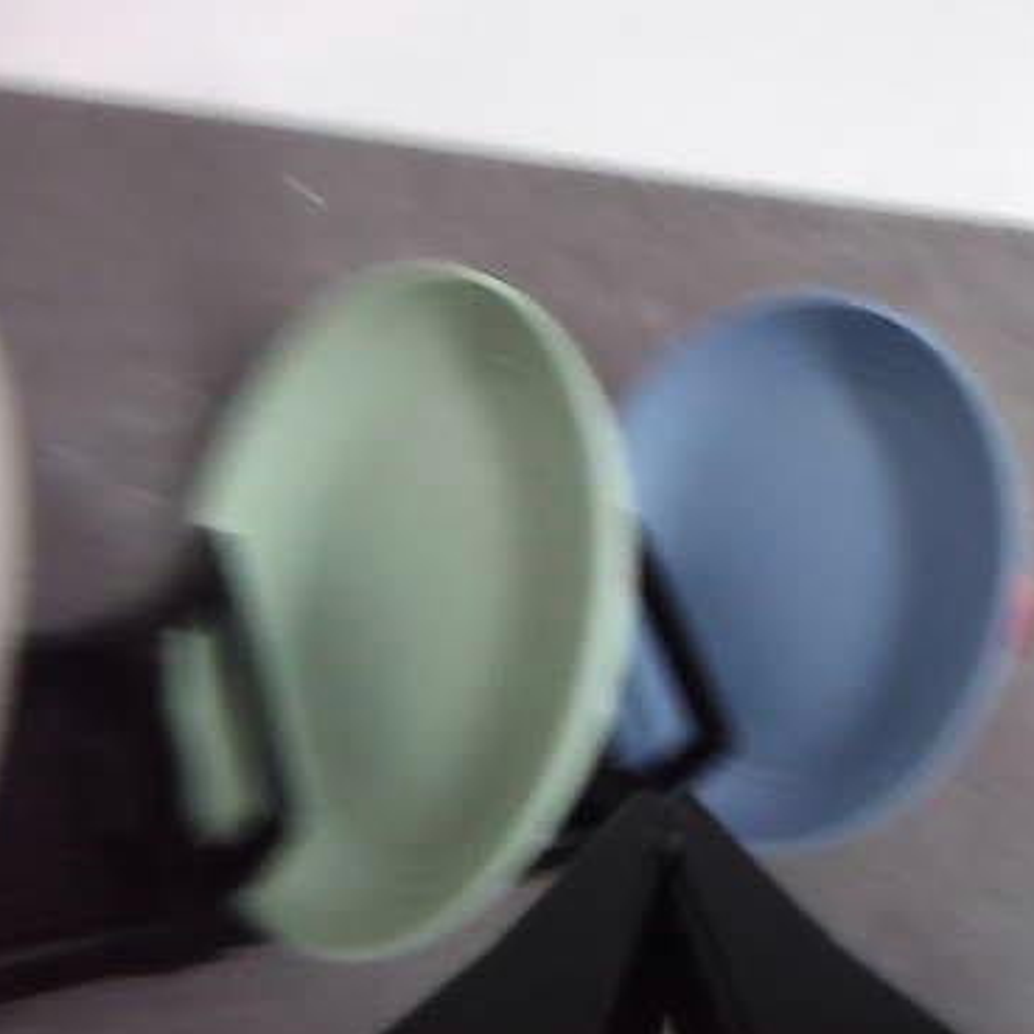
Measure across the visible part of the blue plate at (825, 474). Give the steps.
Physical span ~ 18.7 cm
Opposite edges: (786, 296), (892, 809)
Span in the image = sqrt((892 - 786)**2 + (809 - 296)**2) = 524 px
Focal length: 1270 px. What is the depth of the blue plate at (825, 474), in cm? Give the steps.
Distance from the camera = focal length * physical span / span in the image = 1270 * 18.7 / 524 = 45.3 cm
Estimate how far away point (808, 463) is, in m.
0.488
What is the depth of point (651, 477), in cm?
51.6
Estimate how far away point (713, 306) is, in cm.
74.7
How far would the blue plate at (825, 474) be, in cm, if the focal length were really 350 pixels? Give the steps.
Distance from the camera = focal length * physical span / span in the image = 350 * 18.7 / 524 = 12.5 cm
